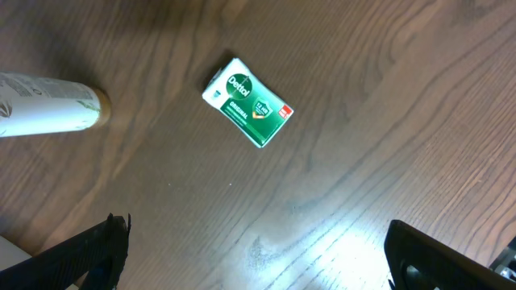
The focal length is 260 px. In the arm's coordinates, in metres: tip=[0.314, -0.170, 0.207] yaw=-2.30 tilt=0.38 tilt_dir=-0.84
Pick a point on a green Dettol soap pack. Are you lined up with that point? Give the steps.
Green Dettol soap pack: at (237, 93)
Spot straight below the gripper: (248, 164)
Error right in the image ≈ -0.012 m
Error up in the image ≈ 0.078 m
Image right, in the arm's axes = (cos(yaw), sin(yaw)) = (cos(-2.30), sin(-2.30)) = (-0.666, -0.746)
Image up, in the arm's axes = (-sin(yaw), cos(yaw)) = (0.746, -0.666)
Move = error right * image right + error up * image up = -0.012 * (-0.666, -0.746) + 0.078 * (0.746, -0.666) = (0.066, -0.043) m
Goal = tip + move = (0.314, -0.170) + (0.066, -0.043) = (0.380, -0.213) m
Distance to move = sqrt(0.066^2 + (-0.043)^2) = 0.079 m
Lined up (within 0.02 m)? 0.079 >= 0.02, so no
